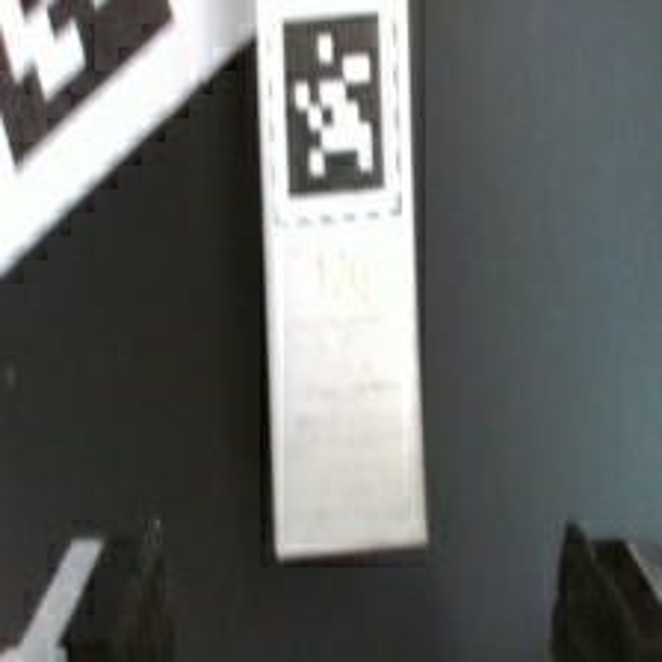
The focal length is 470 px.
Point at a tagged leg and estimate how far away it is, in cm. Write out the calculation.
Position in the image: (350, 326)
Opposite edges: (267, 281), (415, 276)
Apparent span = √((415 − 267)² + (281 − 276)²) = 148 px
Physical span ≈ 3.0 cm
Distance = focal length × physical span / apparent span = 470 × 3.0 / 148 = 9.5 cm
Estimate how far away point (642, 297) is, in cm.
12.4
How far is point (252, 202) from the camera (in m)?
0.12
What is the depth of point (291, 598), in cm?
12.4
